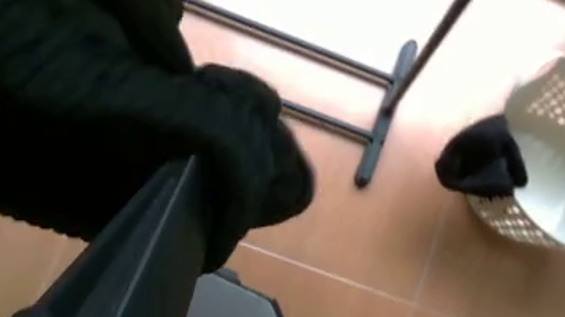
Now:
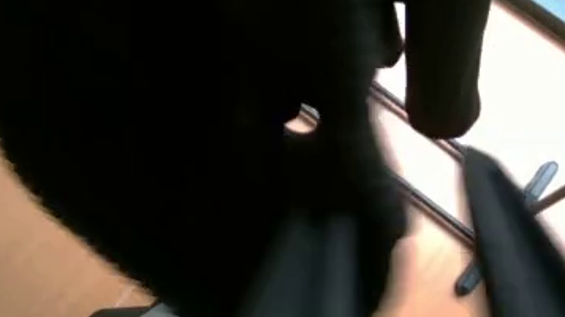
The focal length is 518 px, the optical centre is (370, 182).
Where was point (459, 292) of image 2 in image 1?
[360, 184]
